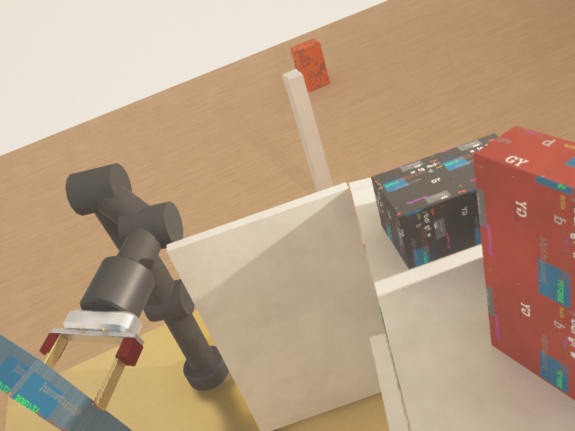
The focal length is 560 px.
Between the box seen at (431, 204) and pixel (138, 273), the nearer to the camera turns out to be the box seen at (431, 204).
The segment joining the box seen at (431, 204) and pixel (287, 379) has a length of 435 mm.
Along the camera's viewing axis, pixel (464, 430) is 387 mm out.
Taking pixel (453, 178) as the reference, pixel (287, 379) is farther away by 310 mm.
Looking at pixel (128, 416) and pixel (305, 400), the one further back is pixel (128, 416).
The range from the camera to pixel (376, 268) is 539 mm.
